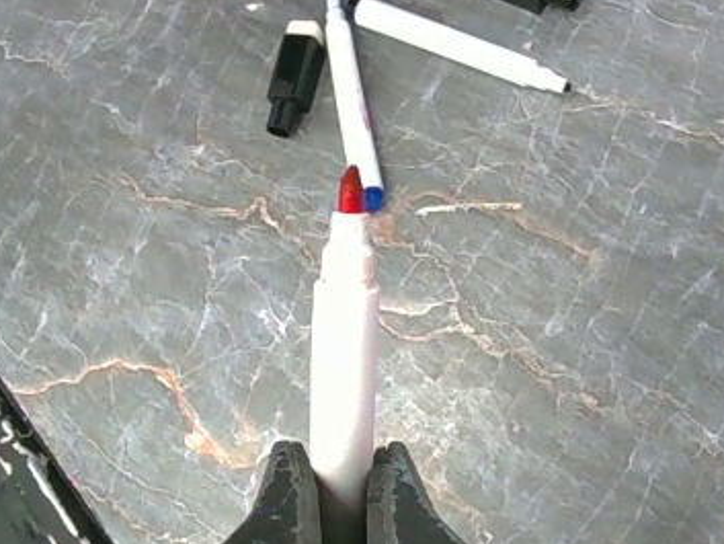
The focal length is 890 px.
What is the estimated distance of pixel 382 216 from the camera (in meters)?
0.293

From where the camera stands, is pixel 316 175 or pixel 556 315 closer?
pixel 556 315

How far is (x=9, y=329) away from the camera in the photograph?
322 millimetres

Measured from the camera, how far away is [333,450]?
12.4 centimetres

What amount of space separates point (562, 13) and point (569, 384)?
124 mm

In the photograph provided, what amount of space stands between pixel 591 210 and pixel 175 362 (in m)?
0.144

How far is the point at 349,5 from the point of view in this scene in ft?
1.041

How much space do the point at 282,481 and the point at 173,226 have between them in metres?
0.211

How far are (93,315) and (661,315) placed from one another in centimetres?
19.1

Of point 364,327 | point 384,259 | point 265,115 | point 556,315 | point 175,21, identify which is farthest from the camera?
point 175,21

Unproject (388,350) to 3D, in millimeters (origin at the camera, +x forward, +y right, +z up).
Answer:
(277, 8, -25)

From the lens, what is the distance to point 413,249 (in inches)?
11.26

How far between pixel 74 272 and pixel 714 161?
0.716ft

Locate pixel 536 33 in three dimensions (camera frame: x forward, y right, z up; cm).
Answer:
(29.9, 5.7, 7.7)

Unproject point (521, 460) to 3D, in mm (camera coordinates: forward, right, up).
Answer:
(254, 46, -55)

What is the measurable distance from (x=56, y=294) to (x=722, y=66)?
0.773 ft

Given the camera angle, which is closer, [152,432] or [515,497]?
[515,497]

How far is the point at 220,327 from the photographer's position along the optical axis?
0.297 meters

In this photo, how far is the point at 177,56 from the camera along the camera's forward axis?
1.115 feet

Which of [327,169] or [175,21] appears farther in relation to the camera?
[175,21]

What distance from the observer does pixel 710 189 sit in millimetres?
264

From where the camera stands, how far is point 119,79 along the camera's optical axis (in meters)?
0.344

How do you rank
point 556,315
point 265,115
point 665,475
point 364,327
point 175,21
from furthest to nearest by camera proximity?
point 175,21
point 265,115
point 556,315
point 665,475
point 364,327
